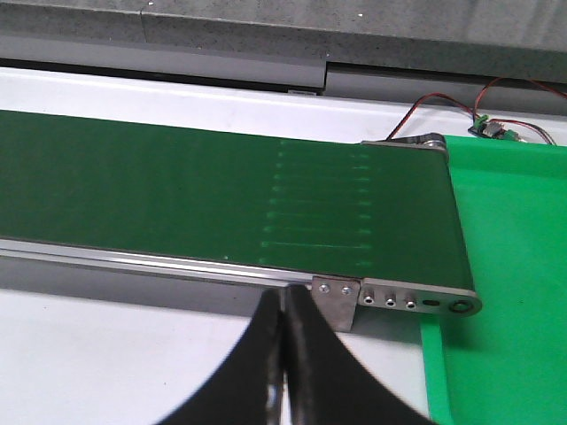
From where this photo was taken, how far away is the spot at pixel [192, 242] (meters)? The camera is 0.306m from the spot at pixel [192, 242].
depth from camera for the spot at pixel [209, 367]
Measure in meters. The camera is 0.320m from the spot at pixel [209, 367].
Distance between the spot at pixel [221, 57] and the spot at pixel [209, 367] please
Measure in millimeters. Roughly 353mm.
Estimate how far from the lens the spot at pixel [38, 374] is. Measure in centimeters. Maybe 31.3cm.
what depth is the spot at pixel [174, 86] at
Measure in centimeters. The camera is 53.5cm from the spot at pixel [174, 86].
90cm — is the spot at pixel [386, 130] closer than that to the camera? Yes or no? Yes.
